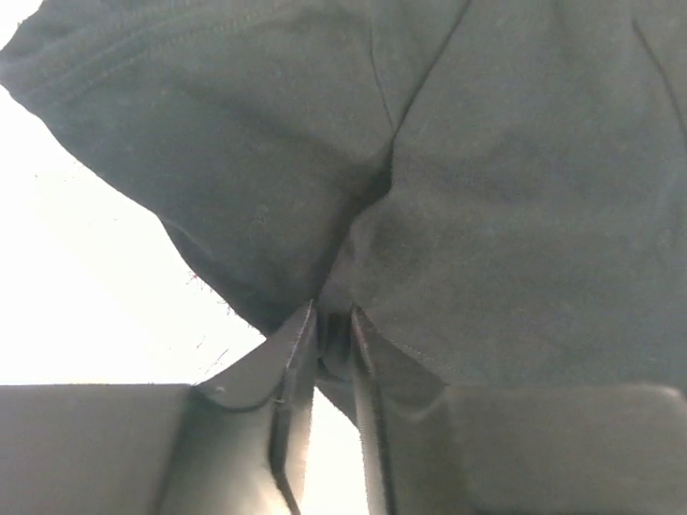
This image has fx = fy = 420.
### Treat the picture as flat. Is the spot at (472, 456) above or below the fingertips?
below

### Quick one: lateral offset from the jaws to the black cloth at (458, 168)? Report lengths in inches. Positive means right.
1.7

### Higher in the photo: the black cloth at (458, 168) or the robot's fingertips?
the black cloth at (458, 168)

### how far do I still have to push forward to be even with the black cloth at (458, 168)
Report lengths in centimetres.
3.6

